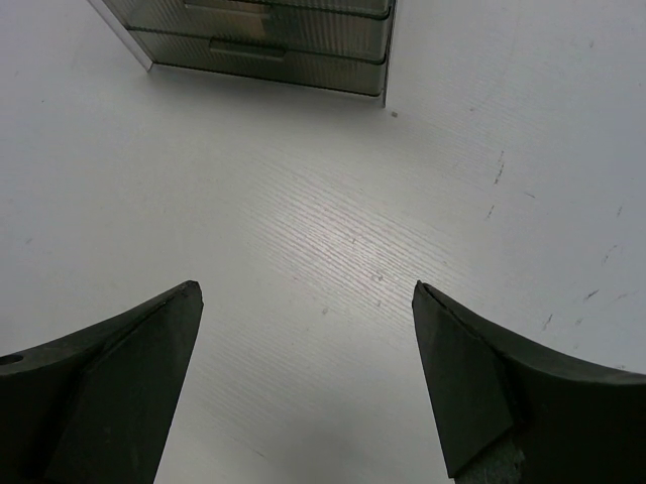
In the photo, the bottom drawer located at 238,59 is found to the left of the gripper.
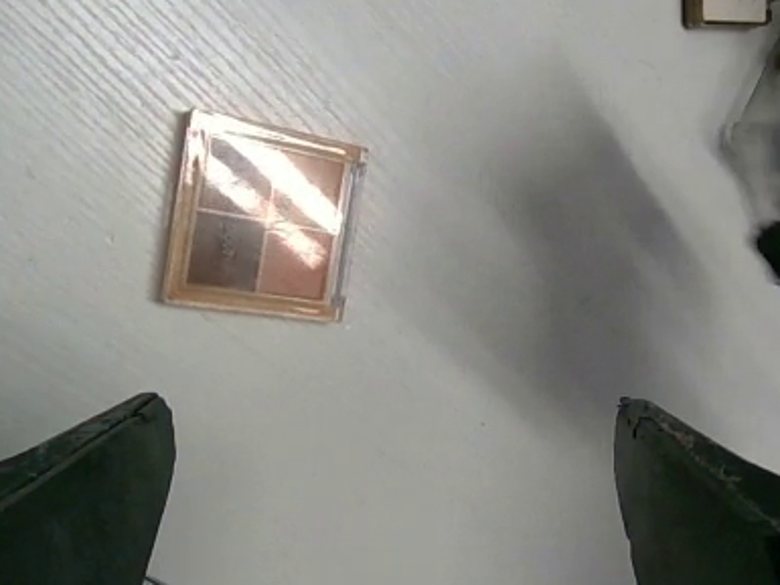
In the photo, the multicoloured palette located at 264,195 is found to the left of the gripper.
